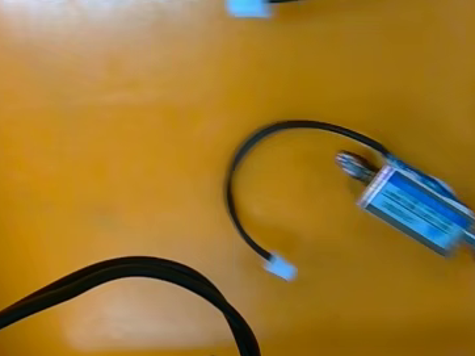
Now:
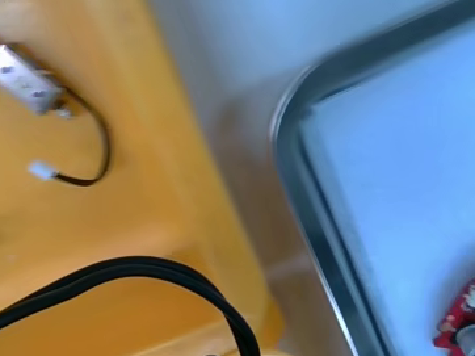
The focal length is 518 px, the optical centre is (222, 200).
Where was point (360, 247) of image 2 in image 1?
out of view
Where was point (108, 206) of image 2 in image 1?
out of view
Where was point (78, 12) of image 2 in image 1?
out of view
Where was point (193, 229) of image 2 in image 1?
out of view
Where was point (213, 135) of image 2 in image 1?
out of view
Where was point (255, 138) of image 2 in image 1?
out of view
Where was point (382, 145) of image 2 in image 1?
out of view
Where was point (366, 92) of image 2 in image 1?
out of view
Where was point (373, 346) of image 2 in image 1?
out of view
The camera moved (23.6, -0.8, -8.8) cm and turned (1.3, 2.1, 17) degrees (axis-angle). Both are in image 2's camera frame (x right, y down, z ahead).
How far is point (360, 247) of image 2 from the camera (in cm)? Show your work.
In image 1: out of view, so can't triangulate
Depth ≈ 26.4 cm
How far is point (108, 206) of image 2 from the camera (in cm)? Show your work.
In image 1: out of view, so can't triangulate
Depth ≈ 24.9 cm
